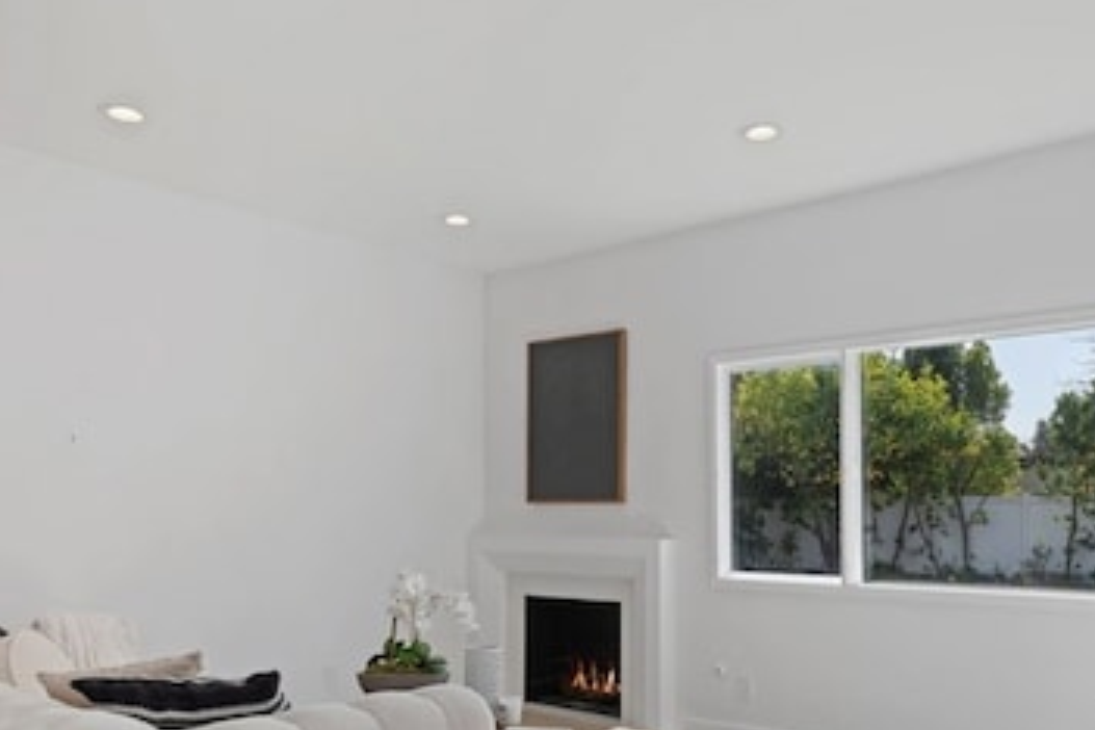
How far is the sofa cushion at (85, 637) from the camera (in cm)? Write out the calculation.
Edge pixels: (31, 626), (130, 627)
True size ≈ 36.5 cm
Size in pixels = √((130 − 31)² + (627 − 626)²) = 99 px
Focal length ≈ 960 px
Depth = focal length × true size / size in pixels = 960 × 36.5 / 99 = 353.9 cm
